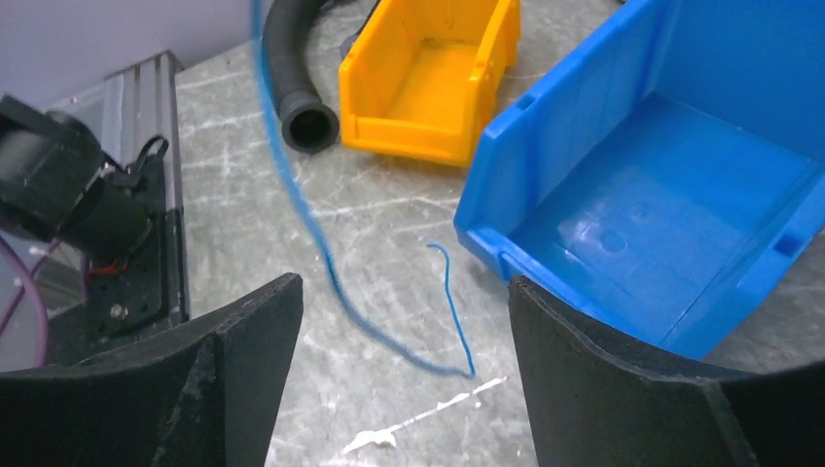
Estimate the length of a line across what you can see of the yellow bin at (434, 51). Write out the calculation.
Physical span ≈ 12.9 cm
Edges: (344, 59), (499, 85)
Span in pixels = √((499 - 344)² + (85 - 59)²) = 157 px
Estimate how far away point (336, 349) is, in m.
0.31
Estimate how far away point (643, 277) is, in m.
0.29
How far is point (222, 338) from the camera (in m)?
0.09
